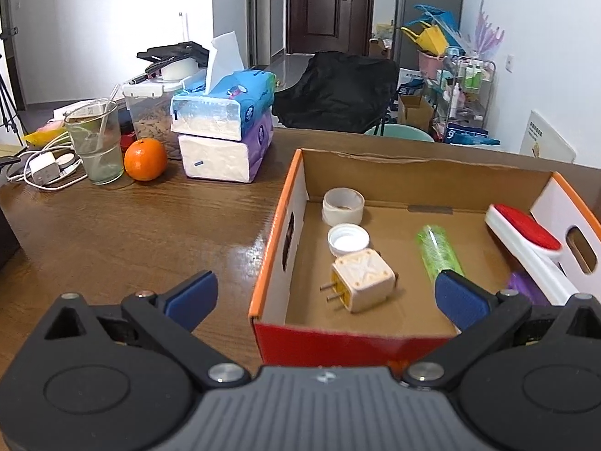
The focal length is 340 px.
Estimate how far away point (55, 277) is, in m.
0.28
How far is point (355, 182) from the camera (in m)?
0.40
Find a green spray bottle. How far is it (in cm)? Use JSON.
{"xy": [439, 254], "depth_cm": 31.7}
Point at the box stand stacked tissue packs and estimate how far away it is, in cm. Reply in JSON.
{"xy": [224, 130], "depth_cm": 40.1}
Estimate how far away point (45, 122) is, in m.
2.52
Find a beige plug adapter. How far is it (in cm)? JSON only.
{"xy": [364, 283], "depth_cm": 27.0}
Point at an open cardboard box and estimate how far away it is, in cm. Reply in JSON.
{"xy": [279, 245], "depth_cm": 26.7}
